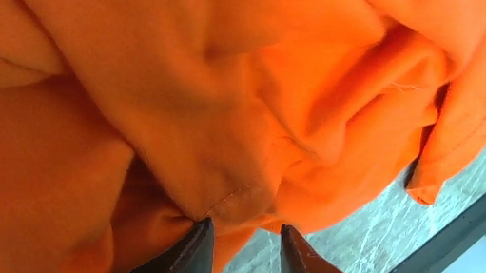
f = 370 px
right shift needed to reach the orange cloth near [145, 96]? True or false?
false

